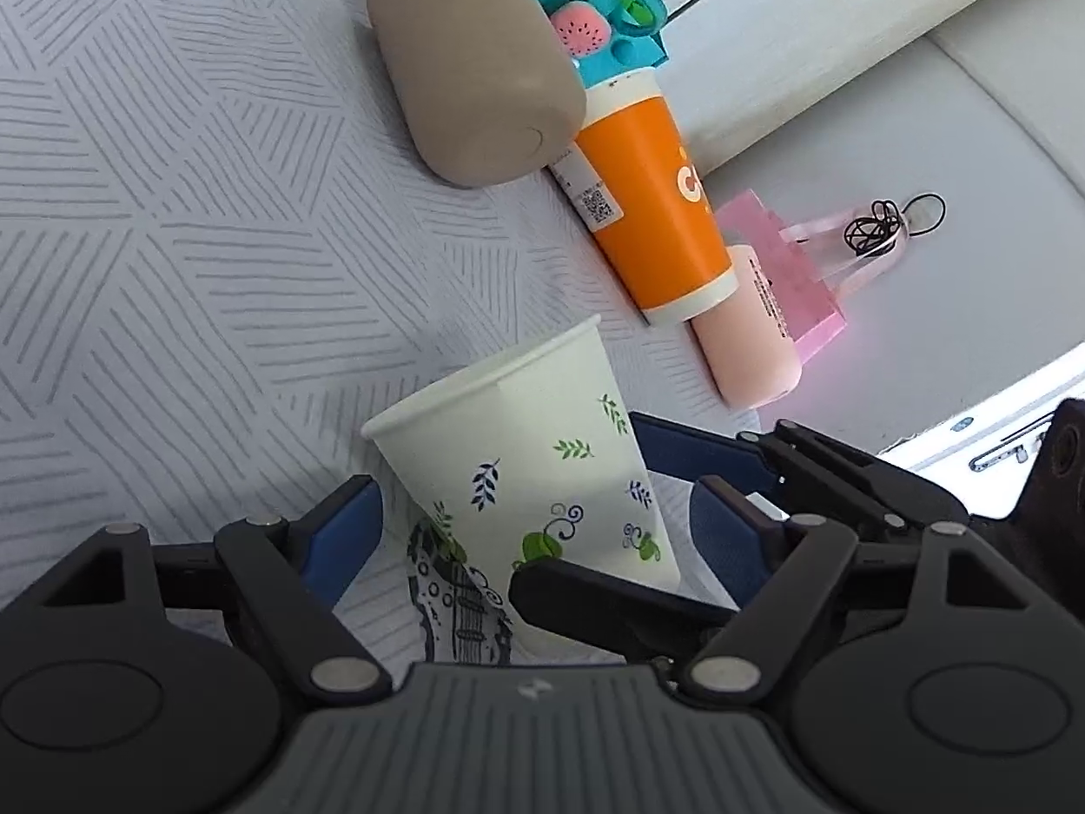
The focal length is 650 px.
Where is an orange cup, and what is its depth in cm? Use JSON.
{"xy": [654, 200], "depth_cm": 33.4}
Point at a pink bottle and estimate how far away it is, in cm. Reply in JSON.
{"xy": [750, 330], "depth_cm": 40.2}
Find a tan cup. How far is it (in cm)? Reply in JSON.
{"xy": [472, 61], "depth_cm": 23.2}
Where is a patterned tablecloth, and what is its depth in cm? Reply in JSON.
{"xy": [46, 234], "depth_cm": 12.1}
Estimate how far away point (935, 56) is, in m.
0.958
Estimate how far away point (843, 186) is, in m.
1.018
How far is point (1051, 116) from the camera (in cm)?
74.9
